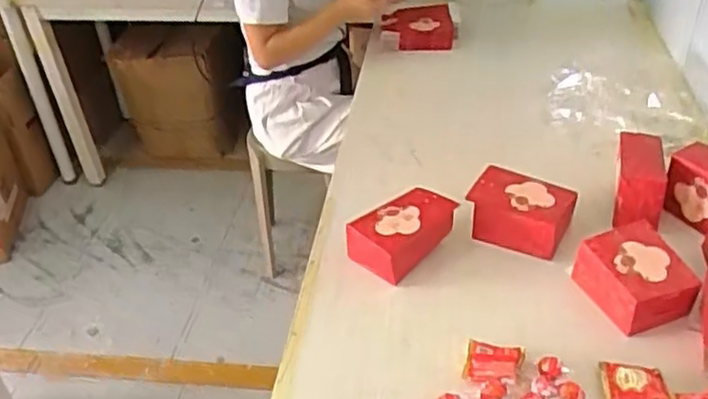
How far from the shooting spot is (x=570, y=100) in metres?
1.377

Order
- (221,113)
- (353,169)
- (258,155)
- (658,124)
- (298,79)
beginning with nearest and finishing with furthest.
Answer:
1. (658,124)
2. (353,169)
3. (298,79)
4. (258,155)
5. (221,113)

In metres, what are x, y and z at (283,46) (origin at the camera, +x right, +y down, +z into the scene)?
(-0.188, -0.408, 1.825)

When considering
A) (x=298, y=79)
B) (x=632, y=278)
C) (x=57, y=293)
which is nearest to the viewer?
(x=632, y=278)

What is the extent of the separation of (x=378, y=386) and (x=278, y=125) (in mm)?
1102

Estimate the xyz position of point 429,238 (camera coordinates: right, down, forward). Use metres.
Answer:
(0.119, 0.060, 1.071)

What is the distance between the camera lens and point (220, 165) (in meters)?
2.933

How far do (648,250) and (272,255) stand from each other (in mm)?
1595

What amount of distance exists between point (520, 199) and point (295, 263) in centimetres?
135.1

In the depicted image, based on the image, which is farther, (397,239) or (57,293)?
(57,293)

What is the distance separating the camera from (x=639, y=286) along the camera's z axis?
2.976 ft

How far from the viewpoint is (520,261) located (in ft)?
3.517

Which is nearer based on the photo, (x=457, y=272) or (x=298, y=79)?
(x=457, y=272)

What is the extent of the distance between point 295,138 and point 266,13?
0.347 metres

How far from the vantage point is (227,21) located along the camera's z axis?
2.416 metres

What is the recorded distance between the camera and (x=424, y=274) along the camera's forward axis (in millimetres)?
1061

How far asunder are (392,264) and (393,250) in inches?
1.01

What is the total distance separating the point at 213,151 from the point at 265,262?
0.758 m

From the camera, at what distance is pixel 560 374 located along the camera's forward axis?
0.845 metres

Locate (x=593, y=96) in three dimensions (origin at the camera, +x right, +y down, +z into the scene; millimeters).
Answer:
(470, -201, 1341)

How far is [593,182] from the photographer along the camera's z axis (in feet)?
3.899

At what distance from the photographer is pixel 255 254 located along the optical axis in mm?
2382

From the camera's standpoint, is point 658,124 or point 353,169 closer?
point 658,124
